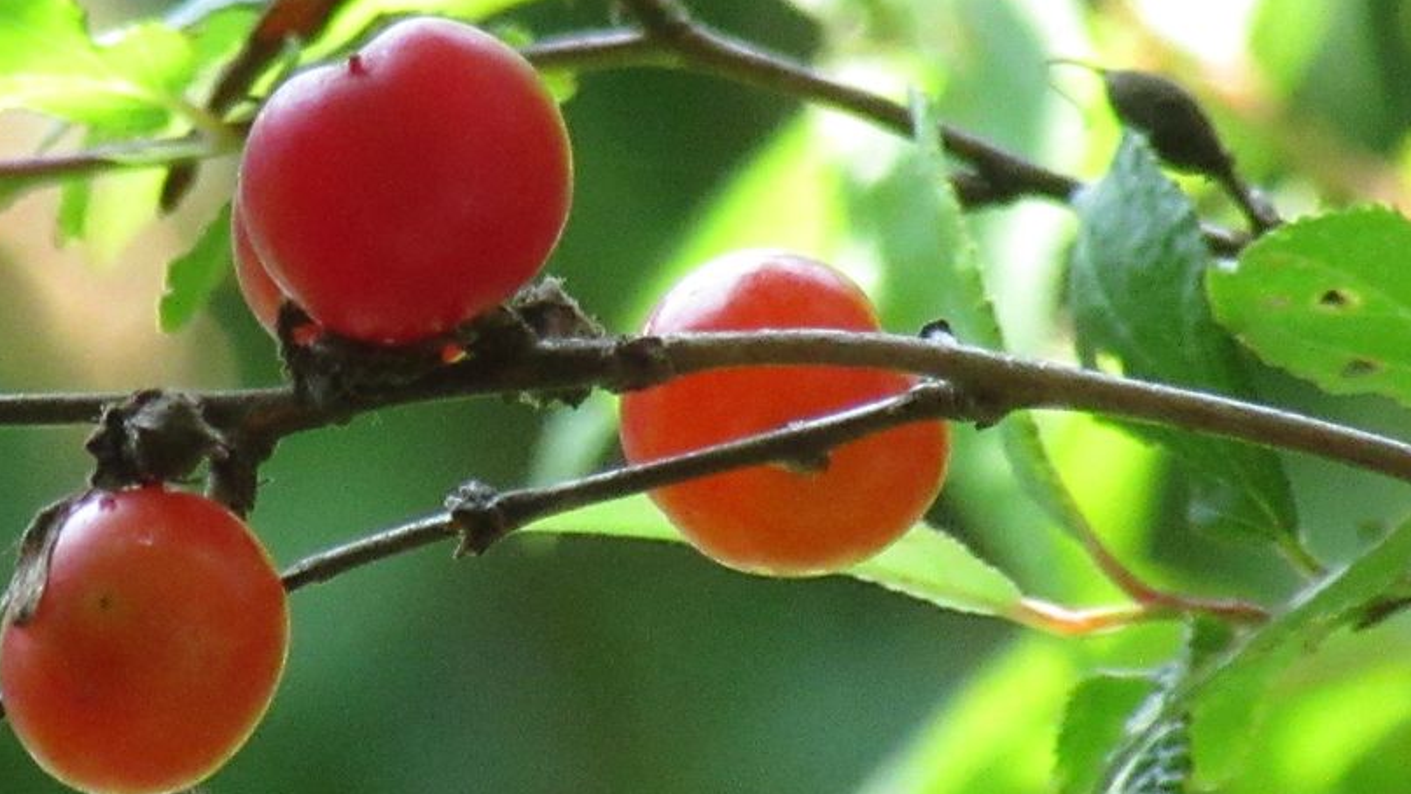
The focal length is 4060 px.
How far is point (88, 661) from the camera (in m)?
0.148
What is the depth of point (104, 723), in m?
0.148
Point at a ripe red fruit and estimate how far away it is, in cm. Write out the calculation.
Location: (766, 401)
Edge pixels: (700, 266), (847, 565)
Apparent span = sqrt((847 - 700)^2 + (565 - 266)^2) = 333 px
True span: about 1.3 cm
Depth = focal length * true span / apparent span = 4060 * 1.3 / 333 = 15.8 cm
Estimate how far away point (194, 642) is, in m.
0.148
